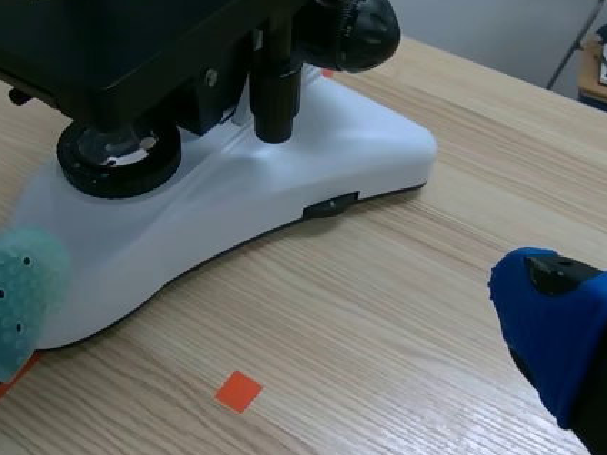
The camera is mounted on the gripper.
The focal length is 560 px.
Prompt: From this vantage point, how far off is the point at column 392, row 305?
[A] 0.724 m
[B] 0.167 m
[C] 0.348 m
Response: [C] 0.348 m

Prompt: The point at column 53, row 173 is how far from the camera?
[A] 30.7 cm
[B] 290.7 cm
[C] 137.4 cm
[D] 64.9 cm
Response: [A] 30.7 cm

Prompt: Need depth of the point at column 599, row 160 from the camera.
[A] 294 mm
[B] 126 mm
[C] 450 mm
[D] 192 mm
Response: [C] 450 mm

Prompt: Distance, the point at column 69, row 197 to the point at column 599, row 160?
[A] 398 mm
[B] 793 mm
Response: [A] 398 mm

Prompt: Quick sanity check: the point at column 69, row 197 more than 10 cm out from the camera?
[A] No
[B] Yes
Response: [B] Yes

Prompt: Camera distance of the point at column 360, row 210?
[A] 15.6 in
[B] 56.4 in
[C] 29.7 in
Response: [A] 15.6 in

